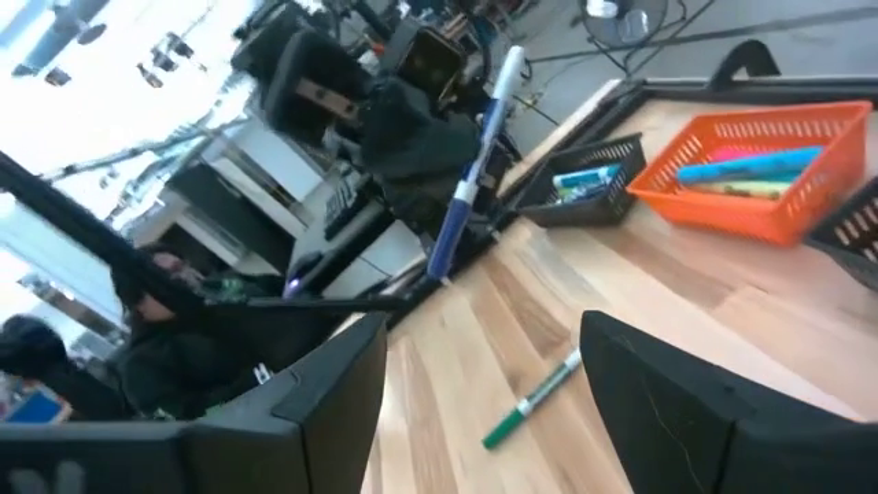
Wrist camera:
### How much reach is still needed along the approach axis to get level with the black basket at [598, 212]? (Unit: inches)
Approx. 15.3 inches.

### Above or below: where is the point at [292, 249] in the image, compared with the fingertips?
The point at [292, 249] appears above the fingertips in the image.

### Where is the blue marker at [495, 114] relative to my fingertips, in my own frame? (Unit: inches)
Move the gripper 0.8 inches to the right, 1.5 inches up and 6.2 inches forward.

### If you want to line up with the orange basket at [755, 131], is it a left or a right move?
From what I can see, right.

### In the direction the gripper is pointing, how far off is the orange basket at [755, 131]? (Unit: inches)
About 12.5 inches along the axis.

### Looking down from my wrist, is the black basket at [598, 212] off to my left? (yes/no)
no

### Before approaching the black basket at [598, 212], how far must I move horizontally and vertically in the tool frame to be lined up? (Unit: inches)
Aligning the claw with the black basket at [598, 212] in the gripper's frame takes 6.6 inches to the right and 3.2 inches down.

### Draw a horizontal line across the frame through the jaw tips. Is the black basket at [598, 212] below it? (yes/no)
No.

